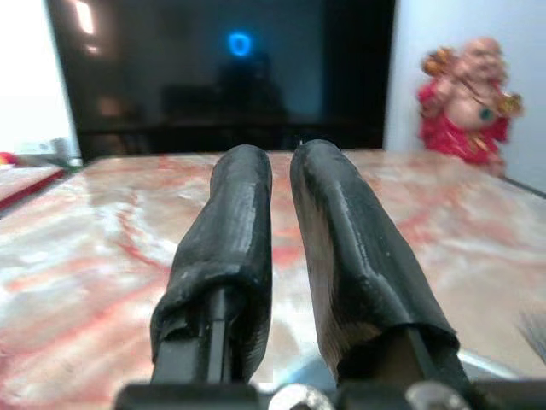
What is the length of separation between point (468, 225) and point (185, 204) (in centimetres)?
43.7

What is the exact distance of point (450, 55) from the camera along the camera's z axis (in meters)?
1.11

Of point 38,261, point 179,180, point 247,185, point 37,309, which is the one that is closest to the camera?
point 247,185

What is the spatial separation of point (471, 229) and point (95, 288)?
1.578ft

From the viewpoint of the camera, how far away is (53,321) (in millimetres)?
306

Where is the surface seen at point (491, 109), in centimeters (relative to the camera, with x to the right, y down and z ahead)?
(73.1, -29.6, 109.0)

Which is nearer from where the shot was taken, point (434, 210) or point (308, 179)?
point (308, 179)

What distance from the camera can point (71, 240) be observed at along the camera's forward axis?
46.0 cm

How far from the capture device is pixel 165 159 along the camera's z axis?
90.2cm

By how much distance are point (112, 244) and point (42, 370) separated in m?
0.21

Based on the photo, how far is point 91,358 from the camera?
265 mm

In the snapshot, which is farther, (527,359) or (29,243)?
(29,243)

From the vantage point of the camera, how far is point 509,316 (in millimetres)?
302

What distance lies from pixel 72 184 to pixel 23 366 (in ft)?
1.76

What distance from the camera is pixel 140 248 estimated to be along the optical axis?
43.2cm

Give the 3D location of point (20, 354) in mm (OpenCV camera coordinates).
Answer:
(-193, 121, 270)

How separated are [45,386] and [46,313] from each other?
9.2 centimetres

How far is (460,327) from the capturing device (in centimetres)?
29.0

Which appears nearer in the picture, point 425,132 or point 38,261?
point 38,261

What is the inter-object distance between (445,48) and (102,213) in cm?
116.6

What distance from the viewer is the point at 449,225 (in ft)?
1.60

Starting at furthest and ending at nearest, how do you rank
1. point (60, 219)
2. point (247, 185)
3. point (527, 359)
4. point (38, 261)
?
point (60, 219), point (38, 261), point (527, 359), point (247, 185)

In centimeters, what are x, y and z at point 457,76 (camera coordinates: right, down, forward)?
(61.9, -40.3, 109.0)
